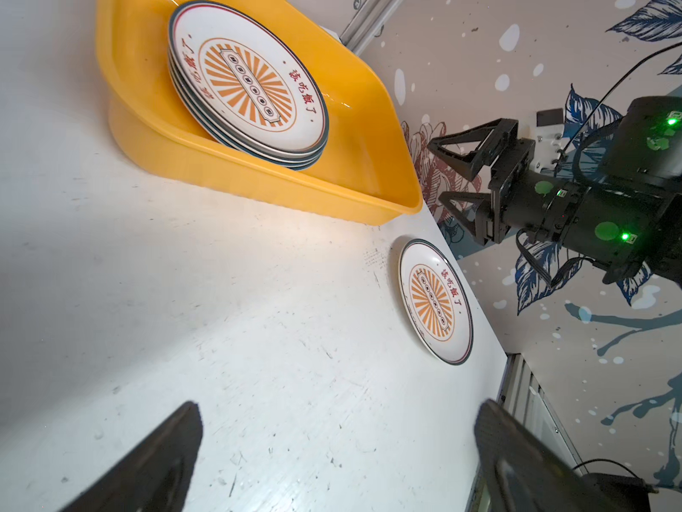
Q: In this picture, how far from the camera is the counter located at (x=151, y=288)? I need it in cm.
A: 20.4 centimetres
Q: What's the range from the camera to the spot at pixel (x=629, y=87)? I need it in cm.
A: 40.5 centimetres
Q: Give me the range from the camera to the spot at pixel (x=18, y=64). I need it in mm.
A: 197 millimetres
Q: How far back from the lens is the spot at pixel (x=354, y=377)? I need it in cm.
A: 29.7 centimetres
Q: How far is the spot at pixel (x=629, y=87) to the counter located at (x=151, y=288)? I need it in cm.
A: 62.8 centimetres
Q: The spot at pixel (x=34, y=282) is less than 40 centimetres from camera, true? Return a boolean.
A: true
